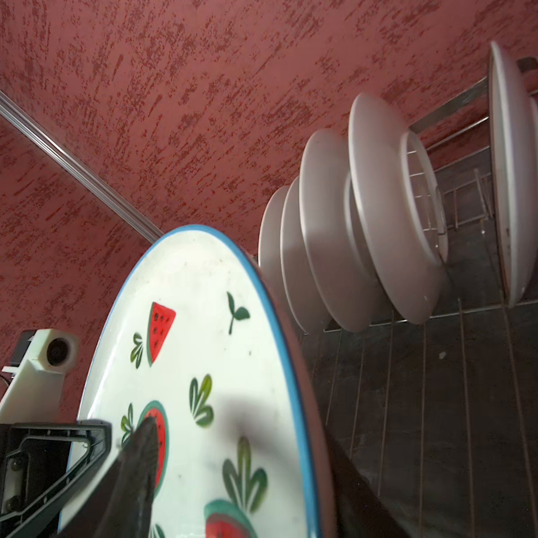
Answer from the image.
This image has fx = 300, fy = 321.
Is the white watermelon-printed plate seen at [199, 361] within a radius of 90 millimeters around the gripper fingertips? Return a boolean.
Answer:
true
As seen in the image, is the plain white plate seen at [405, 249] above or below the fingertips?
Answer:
above
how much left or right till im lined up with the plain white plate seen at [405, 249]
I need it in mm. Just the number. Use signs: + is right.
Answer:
131
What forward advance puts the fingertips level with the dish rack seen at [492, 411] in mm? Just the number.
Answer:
99
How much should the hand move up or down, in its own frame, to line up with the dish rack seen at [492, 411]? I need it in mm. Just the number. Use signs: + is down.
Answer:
110
